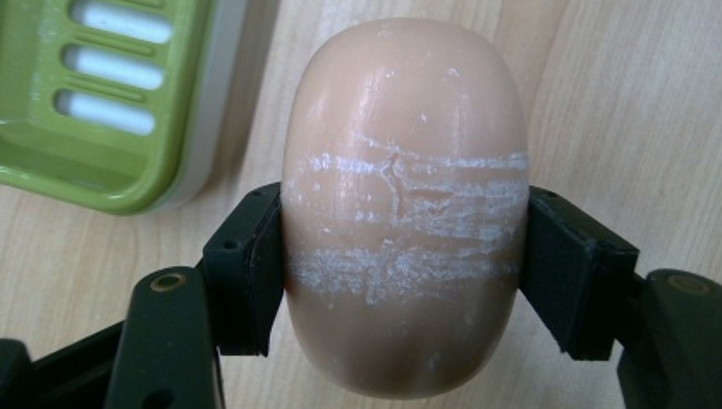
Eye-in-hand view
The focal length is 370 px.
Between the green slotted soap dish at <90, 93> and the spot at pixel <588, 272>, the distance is seven inches.
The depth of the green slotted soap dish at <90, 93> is six inches.
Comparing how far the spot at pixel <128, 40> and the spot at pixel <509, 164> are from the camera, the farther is the spot at pixel <128, 40>.
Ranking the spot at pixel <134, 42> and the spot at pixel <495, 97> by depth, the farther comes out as the spot at pixel <134, 42>.
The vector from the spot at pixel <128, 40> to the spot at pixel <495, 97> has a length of five inches.
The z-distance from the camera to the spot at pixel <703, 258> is five inches.
